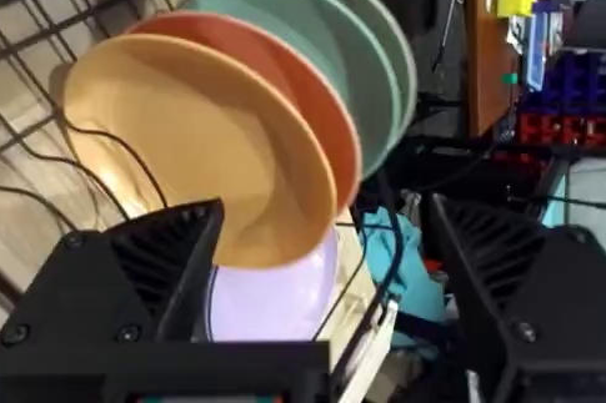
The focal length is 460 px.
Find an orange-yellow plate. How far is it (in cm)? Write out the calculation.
Location: (224, 141)
Edge pixels: (107, 40), (316, 245)
Apparent size = √((316 - 107)² + (245 - 40)²) = 293 px
Actual size ≈ 16.2 cm
Depth = focal length × actual size / apparent size = 460 × 16.2 / 293 = 25.4 cm
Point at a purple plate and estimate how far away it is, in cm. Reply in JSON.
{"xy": [265, 302], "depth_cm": 42.3}
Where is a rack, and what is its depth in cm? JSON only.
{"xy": [10, 24], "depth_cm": 26.1}
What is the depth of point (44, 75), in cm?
27.8
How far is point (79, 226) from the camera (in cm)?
30.8
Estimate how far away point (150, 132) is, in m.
0.281
